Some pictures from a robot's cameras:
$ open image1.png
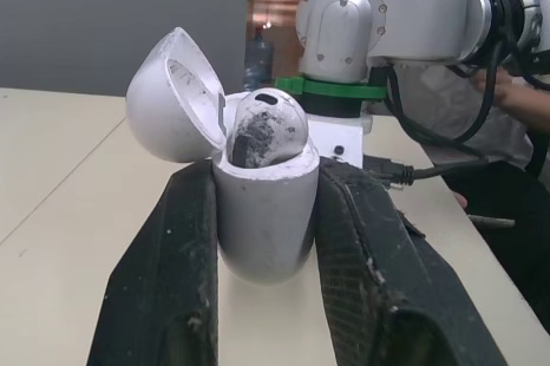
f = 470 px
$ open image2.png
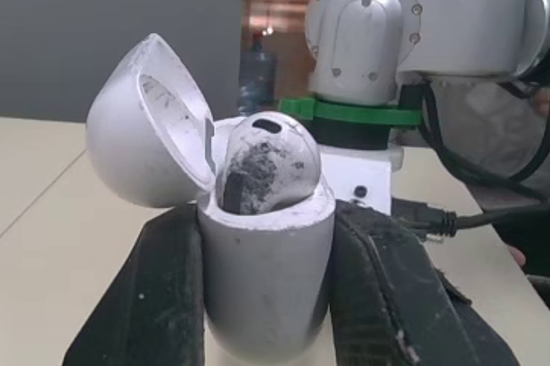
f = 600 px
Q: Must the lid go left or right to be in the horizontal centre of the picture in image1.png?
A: right
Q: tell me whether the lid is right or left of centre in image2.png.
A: left
